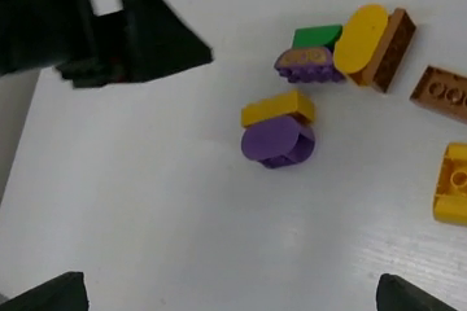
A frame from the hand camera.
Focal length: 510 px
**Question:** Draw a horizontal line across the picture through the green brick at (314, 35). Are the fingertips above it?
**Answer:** No

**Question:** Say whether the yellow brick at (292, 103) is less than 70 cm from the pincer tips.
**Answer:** Yes

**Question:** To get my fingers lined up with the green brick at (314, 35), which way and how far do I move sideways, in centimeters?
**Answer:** 6.2 cm right

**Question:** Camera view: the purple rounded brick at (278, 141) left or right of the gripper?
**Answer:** Right

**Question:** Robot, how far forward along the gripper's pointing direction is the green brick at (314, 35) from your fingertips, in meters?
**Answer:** 0.345 m

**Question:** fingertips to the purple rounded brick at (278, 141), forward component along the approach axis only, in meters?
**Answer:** 0.269 m

